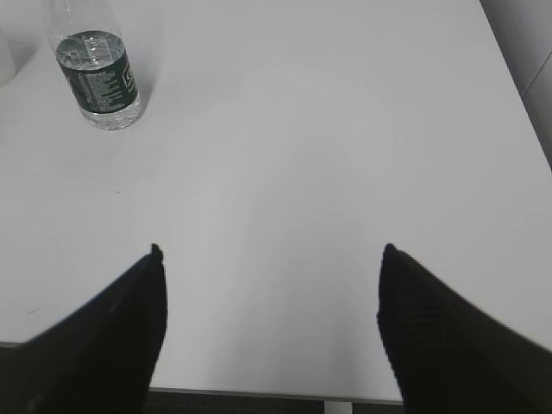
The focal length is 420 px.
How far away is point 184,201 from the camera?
1.317 ft

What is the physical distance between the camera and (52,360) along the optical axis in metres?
0.071

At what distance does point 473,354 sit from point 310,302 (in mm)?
289

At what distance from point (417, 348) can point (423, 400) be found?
0.011m

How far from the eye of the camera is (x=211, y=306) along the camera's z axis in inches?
13.67

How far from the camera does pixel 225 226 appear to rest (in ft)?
1.277

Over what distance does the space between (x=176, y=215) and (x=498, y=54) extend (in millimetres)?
452

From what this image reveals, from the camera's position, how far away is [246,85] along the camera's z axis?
0.493m

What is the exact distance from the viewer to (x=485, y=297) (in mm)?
364

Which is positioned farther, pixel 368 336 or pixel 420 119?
pixel 420 119

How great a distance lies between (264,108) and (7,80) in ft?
0.941

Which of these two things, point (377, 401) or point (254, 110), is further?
point (254, 110)

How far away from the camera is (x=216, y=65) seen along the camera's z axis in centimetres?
51.0

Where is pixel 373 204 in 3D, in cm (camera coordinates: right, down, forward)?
(9.2, 1.3, 41.1)

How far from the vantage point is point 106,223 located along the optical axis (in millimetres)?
385

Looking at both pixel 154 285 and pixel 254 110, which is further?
pixel 254 110

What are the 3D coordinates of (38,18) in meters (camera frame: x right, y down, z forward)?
(-0.303, -0.219, 0.540)
